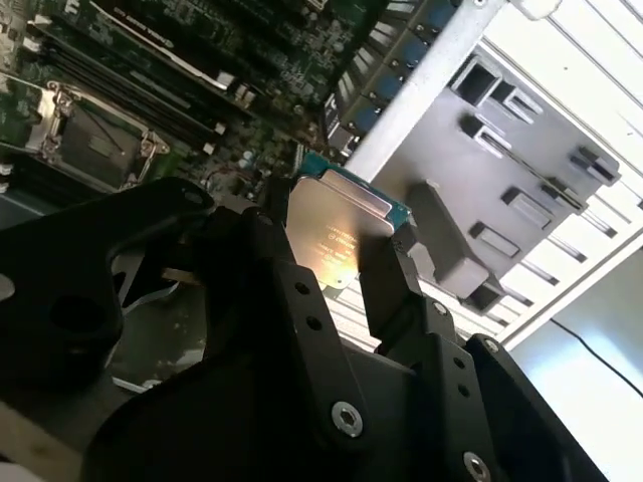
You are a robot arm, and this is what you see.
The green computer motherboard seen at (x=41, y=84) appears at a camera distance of 31.9 cm.
